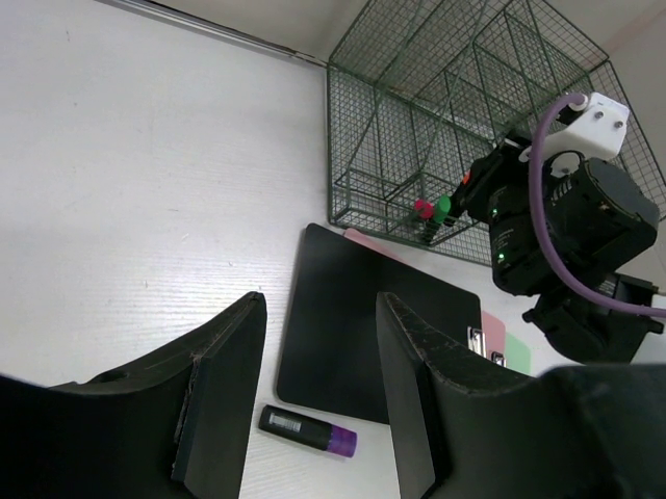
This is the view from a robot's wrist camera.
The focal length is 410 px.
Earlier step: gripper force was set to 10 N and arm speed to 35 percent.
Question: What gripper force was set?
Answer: 10 N

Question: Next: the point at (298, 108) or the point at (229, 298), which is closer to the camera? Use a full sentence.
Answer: Between the point at (229, 298) and the point at (298, 108), the nearer to the camera turns out to be the point at (229, 298).

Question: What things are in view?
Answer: wire basket, black clipboard, purple-ended marker, pink and green items, robot arm, gripper fingers

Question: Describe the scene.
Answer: A black clipboard lies on a white surface, with a black marker with a purple end next to it. Behind it is a wire basket holding pink and green items. A black robot arm with a purple cable reaches in from the right, and two dark gripper fingers show at the bottom.

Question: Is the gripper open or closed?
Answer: open

